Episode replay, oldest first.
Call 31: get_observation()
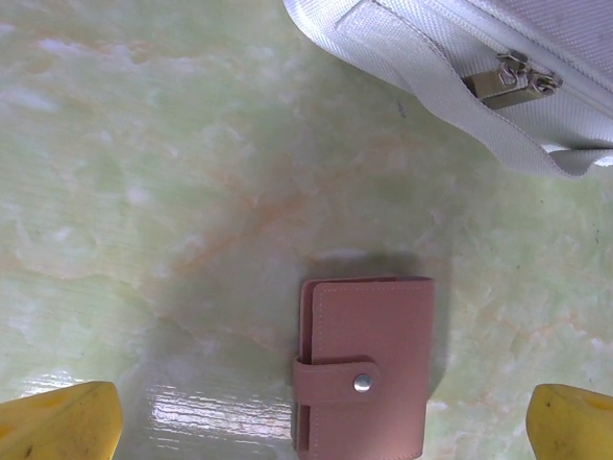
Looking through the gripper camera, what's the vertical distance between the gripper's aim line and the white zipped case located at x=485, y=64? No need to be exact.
up 0.06 metres
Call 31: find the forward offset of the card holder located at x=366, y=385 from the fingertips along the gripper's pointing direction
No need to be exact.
approx. 0.08 metres
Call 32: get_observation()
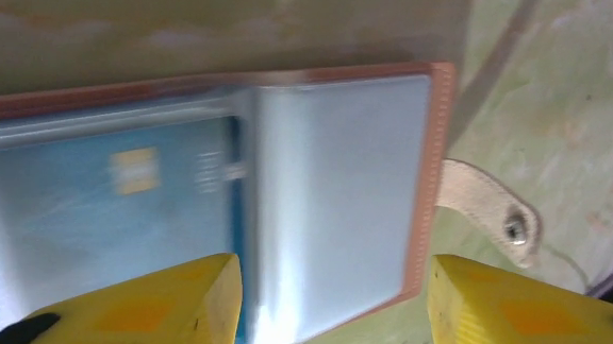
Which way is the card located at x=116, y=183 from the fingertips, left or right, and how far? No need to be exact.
left 0.05 metres
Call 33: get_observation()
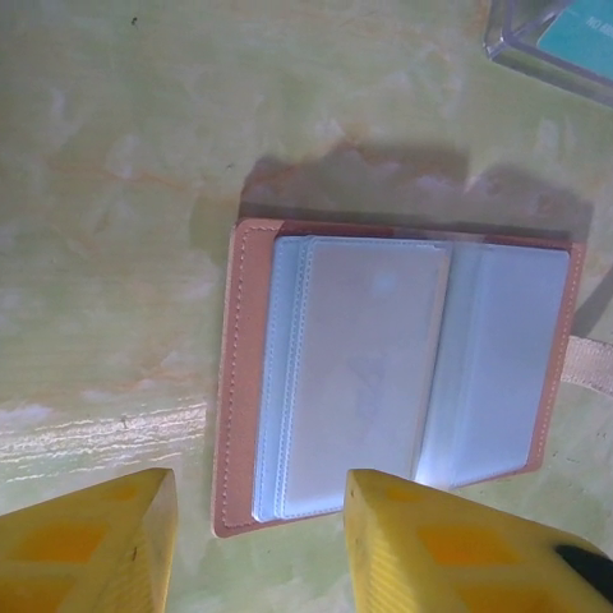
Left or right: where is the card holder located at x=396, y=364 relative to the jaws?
right
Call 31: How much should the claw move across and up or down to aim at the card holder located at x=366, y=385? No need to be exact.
right 0.02 metres / down 0.09 metres
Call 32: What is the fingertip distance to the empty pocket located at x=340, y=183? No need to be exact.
approx. 0.04 metres
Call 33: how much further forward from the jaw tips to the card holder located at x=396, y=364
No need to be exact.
approx. 0.07 metres
